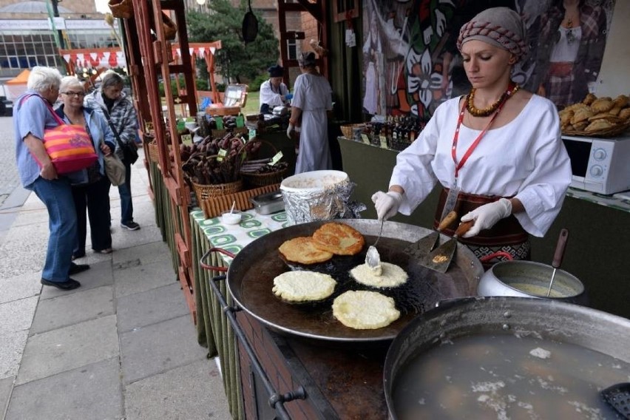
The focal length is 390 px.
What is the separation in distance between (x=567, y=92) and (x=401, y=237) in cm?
285

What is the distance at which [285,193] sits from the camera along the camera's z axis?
2.20 meters

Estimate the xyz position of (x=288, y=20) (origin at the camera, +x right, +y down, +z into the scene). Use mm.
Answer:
(-2136, -15008, 30922)

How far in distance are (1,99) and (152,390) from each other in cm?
2779

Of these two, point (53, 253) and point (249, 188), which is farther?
point (53, 253)

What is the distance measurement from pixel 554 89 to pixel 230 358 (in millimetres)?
3696

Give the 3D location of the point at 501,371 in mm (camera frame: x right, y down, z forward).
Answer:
(430, 372, 901)

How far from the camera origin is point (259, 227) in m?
2.50

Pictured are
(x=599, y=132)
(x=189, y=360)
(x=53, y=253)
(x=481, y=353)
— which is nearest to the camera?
(x=481, y=353)

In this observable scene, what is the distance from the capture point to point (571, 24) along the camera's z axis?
11.3ft

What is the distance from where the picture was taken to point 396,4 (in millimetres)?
5742

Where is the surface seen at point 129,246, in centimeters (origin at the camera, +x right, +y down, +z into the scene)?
(-255, 50, 536)

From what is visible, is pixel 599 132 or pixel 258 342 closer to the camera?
pixel 258 342

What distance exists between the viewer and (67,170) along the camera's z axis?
12.6 feet

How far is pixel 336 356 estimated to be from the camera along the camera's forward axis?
46.1 inches

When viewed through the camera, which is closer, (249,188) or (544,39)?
(249,188)

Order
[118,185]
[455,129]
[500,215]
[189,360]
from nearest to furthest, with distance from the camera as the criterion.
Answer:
[500,215], [455,129], [189,360], [118,185]

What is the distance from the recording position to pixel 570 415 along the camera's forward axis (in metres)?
0.78

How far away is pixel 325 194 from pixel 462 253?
0.85 m

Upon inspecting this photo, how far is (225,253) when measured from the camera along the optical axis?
1812mm

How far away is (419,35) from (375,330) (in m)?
5.18

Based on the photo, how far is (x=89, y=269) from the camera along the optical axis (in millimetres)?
4715

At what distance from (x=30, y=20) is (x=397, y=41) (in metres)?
43.1
